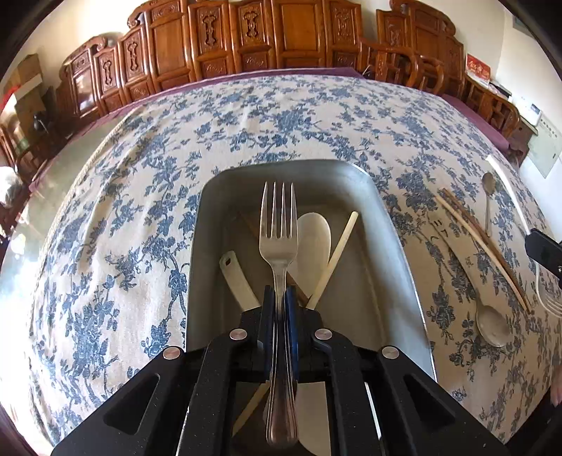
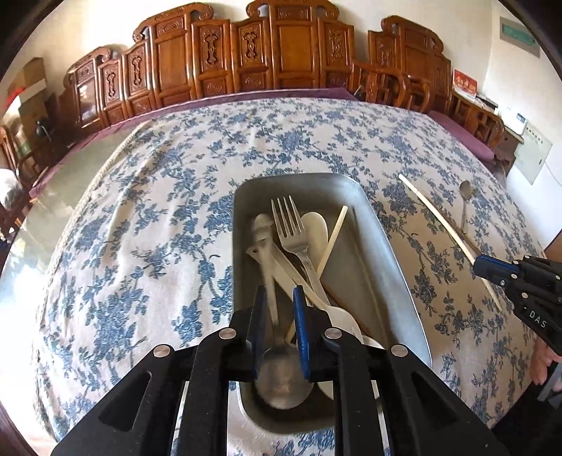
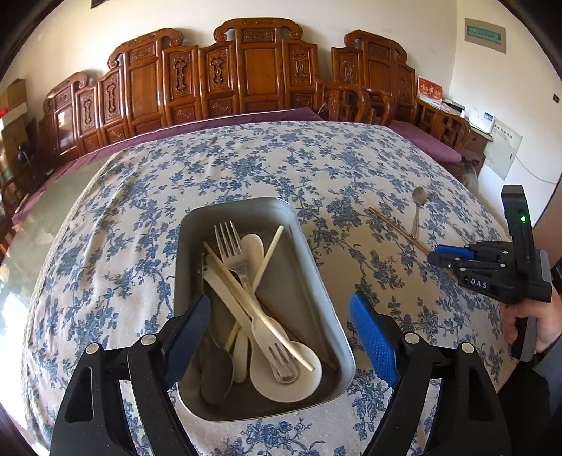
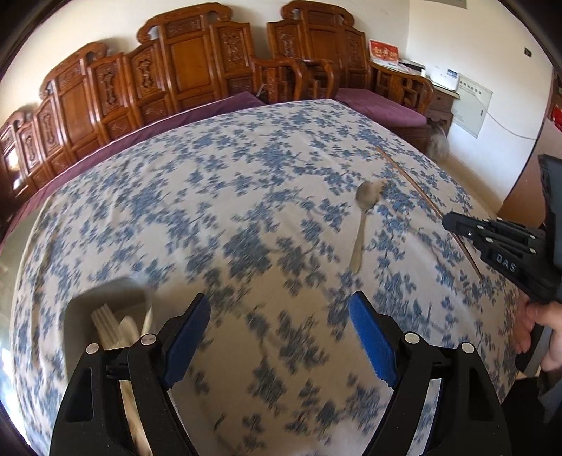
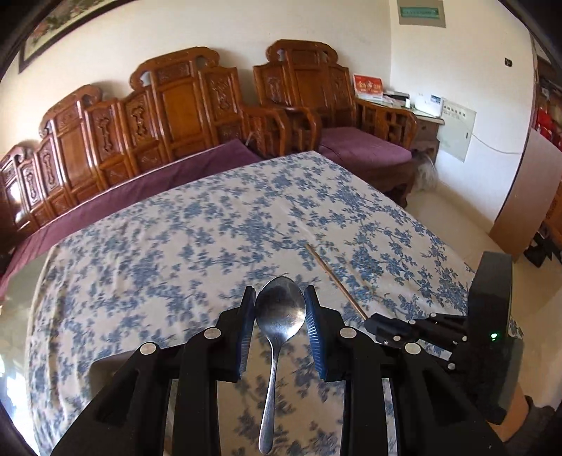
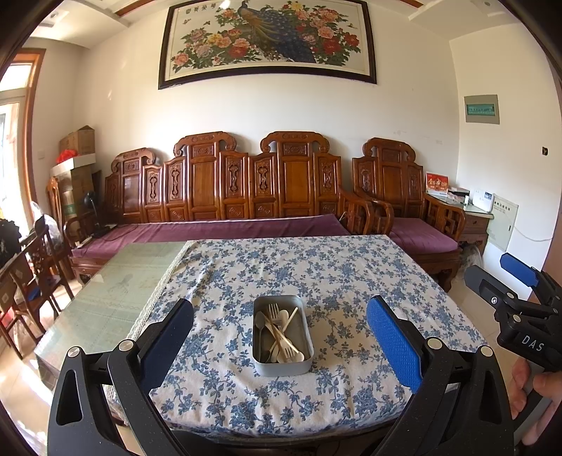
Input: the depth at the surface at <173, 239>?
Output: 1262mm
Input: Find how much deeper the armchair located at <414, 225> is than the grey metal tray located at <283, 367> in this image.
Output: 1064mm
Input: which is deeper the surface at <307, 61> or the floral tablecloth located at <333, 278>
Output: The surface at <307, 61>
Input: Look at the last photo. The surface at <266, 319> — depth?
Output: 519mm
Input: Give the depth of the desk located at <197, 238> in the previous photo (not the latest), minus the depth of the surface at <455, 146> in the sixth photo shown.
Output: -1101mm
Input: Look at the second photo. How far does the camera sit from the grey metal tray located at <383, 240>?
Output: 161mm
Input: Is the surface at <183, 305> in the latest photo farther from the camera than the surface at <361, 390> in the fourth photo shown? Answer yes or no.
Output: No
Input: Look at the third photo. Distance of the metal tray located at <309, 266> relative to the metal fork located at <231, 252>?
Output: 88mm
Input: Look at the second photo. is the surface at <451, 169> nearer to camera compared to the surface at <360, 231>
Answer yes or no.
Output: No
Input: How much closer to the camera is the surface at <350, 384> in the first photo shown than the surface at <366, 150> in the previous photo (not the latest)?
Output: 868mm
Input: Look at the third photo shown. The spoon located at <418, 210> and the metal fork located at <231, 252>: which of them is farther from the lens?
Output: The spoon
